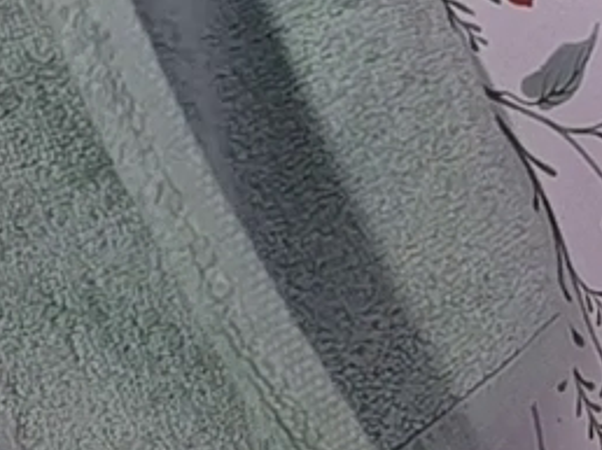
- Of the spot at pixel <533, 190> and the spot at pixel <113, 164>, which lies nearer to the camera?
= spot at pixel <113, 164>
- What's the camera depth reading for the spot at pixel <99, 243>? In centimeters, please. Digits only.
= 16.2
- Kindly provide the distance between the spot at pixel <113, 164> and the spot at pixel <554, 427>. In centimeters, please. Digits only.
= 12.4
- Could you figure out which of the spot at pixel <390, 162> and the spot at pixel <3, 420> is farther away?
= spot at pixel <390, 162>
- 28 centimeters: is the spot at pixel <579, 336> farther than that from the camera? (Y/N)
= N
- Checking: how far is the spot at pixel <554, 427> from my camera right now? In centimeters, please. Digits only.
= 19.1
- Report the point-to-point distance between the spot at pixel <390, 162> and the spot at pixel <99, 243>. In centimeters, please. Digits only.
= 6.8
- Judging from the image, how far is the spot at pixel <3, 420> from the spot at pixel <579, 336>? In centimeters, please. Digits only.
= 13.9
